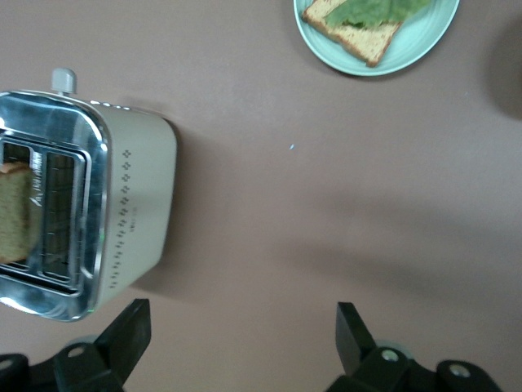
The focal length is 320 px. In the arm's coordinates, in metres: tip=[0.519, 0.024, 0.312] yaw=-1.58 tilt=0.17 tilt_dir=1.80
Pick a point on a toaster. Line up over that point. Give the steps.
Toaster: pixel (89, 205)
Where the gripper would land: (291, 213)
Offset right in the image ≈ -0.193 m
Offset up in the image ≈ 0.039 m
Image right, in the arm's axes = (cos(yaw), sin(yaw)) = (cos(-1.58), sin(-1.58)) = (-0.009, -1.000)
Image up, in the arm's axes = (-sin(yaw), cos(yaw)) = (1.000, -0.009)
Move = offset right × image right + offset up × image up = -0.193 × (-0.009, -1.000) + 0.039 × (1.000, -0.009) = (0.041, 0.193) m
Target = tip + move = (0.519, 0.024) + (0.041, 0.193) = (0.560, 0.217) m
Length of the move = √(0.041² + 0.193²) = 0.197 m
Lined up before moving (within 0.02 m)? 0.197 ≥ 0.02, so no
